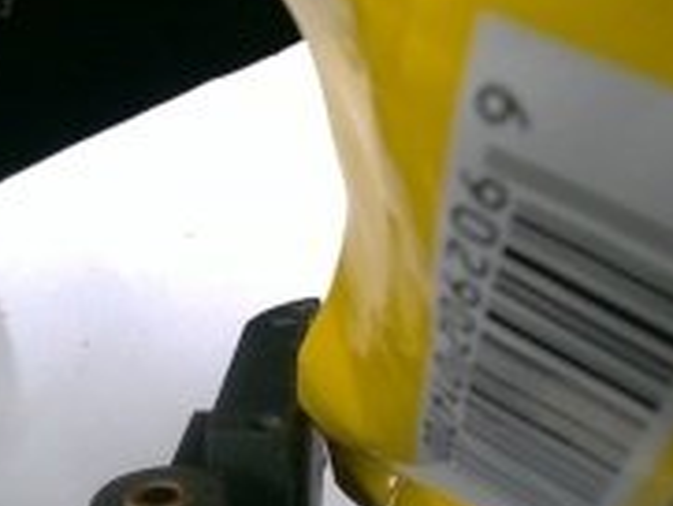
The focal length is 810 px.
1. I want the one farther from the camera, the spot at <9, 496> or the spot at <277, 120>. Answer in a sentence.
I think the spot at <277, 120>.
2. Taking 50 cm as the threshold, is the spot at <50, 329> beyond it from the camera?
nope
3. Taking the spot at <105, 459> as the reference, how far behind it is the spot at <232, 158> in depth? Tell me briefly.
About 10.9 cm.
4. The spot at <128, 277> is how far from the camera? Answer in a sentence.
I'd estimate 32.7 cm.
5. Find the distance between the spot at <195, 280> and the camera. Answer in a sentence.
It's about 31.6 cm away.
